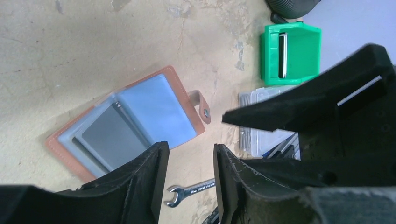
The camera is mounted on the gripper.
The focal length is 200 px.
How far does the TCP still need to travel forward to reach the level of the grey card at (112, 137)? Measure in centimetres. approximately 4.7 centimetres
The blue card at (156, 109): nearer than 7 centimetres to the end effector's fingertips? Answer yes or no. no
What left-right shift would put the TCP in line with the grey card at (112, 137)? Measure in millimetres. left by 90 millimetres
